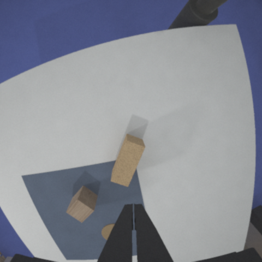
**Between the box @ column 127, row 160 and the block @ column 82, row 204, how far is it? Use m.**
A straight line from the block @ column 82, row 204 to the box @ column 127, row 160 would be 0.170 meters long.

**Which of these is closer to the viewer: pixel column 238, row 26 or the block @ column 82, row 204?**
Comparing how far pixel column 238, row 26 and the block @ column 82, row 204 are from the camera, the nearer is the block @ column 82, row 204.

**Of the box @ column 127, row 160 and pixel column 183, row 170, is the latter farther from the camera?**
Yes.

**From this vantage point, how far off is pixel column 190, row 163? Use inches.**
Pixel column 190, row 163 lies at roughly 19.2 inches from the camera.

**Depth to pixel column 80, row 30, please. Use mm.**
From the viewpoint of this photo, pixel column 80, row 30 is 1107 millimeters away.

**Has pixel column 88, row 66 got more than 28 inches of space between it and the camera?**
No.

